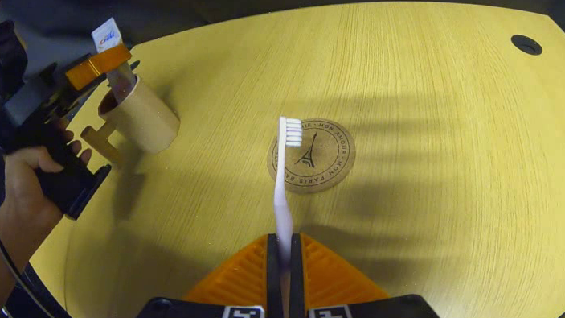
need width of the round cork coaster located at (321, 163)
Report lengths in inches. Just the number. 2.7
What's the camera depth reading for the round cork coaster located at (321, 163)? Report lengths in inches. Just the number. 9.5
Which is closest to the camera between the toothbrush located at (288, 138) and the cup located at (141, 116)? toothbrush
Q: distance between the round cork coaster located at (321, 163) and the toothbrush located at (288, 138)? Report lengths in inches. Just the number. 3.1
